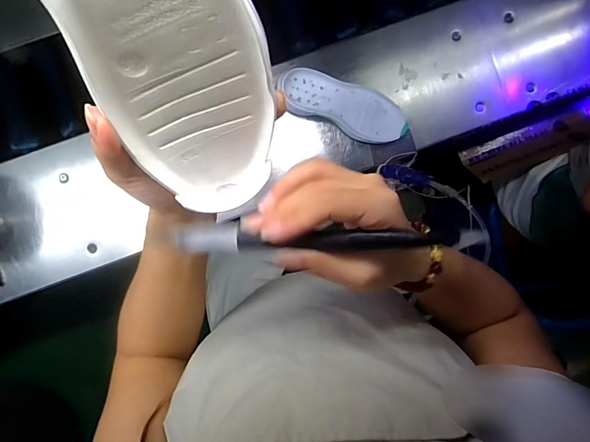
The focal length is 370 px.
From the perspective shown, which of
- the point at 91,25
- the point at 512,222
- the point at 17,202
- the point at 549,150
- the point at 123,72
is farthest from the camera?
the point at 512,222

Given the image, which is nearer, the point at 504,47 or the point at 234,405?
the point at 234,405

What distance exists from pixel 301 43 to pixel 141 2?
562 mm

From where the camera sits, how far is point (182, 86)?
0.20 meters

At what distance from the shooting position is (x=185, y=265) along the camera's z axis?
11.74 inches

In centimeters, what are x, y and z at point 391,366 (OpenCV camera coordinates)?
(6.4, 9.7, 24.4)

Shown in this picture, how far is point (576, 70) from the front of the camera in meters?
0.65

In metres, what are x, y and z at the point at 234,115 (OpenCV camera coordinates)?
(-0.037, -0.064, 0.224)

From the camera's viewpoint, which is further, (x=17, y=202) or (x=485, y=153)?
(x=485, y=153)

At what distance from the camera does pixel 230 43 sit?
0.617 feet

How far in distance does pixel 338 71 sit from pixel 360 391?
57.0cm

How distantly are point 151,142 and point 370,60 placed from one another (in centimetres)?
55.0

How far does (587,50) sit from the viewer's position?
2.117 feet

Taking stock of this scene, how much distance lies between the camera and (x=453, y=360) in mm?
256

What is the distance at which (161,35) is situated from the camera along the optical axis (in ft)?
0.58

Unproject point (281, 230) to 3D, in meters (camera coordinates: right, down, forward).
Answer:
(-0.007, 0.005, 0.202)

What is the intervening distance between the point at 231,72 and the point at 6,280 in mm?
619

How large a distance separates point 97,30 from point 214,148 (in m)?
0.09

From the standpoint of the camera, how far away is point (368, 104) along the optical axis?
25.28 inches

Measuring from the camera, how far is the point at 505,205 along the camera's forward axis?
2.790 ft

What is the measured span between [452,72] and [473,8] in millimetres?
120

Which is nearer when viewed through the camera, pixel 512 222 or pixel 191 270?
pixel 191 270

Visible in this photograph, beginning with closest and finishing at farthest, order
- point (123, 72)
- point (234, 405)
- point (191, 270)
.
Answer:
point (123, 72)
point (234, 405)
point (191, 270)
